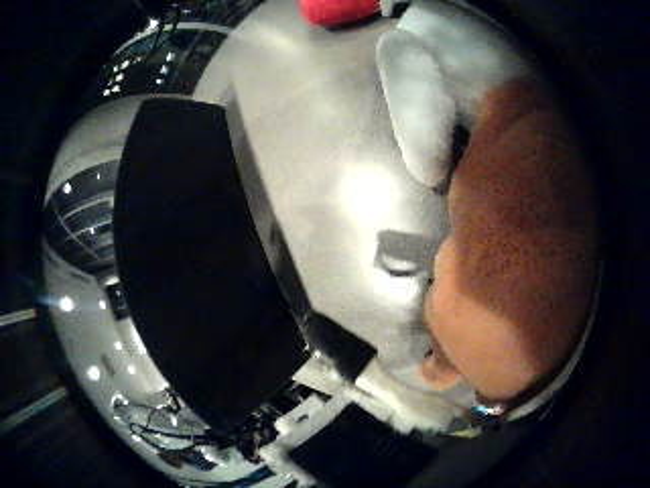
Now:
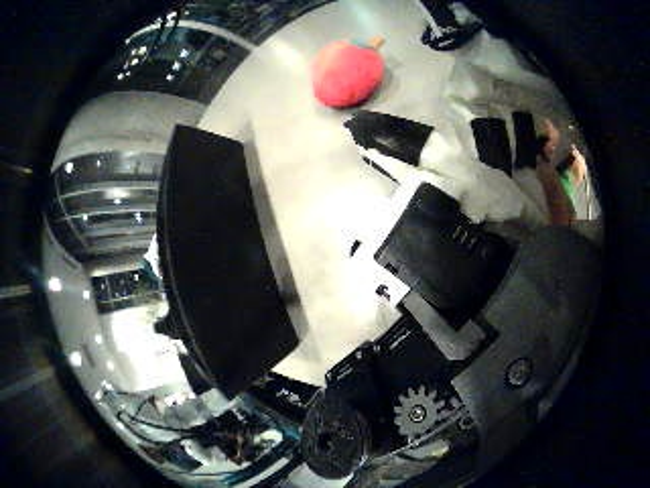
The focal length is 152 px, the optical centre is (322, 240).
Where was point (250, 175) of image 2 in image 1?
[233, 138]
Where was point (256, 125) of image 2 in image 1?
[238, 82]
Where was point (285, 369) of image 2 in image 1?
[296, 371]
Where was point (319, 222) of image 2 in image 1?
[324, 169]
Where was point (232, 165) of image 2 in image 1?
[209, 128]
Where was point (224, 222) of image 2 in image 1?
[192, 193]
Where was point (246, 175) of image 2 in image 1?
[228, 138]
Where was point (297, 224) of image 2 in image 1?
[291, 180]
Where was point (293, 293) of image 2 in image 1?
[295, 284]
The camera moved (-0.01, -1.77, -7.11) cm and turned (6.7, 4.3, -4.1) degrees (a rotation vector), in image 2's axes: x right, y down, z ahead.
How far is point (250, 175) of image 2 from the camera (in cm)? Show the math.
Match in image 1: (233, 138)
Lens distortion: too large to triangulate
Depth by eye ≈ 24.7 cm
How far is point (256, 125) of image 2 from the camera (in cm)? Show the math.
Match in image 1: (238, 82)
Lens distortion: too large to triangulate
Depth by eye ≈ 23.6 cm
